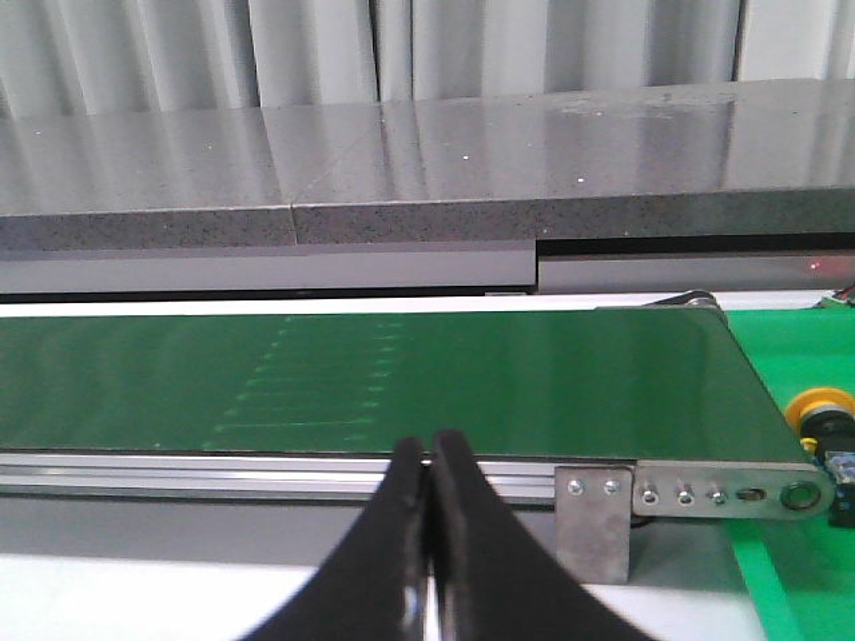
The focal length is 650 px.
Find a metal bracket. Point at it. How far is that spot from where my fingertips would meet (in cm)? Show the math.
Where the fingertips would meet: at (436, 484), depth ≈ 11.7 cm
Metal bracket: at (592, 494), depth ≈ 29.2 cm
Forward = object depth - fingertip depth = 29.2 - 11.7 = 17.5 cm
Right of the fingertips ≈ 7.0 cm
Down from the fingertips ≈ 5.2 cm
Straight-line distance = √(forward² + right² + down²) = √(17.5² + 7.0² + 5.2²) = 19.6 cm
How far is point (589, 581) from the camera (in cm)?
31.6
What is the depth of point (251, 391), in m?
0.364
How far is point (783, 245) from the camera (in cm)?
55.7
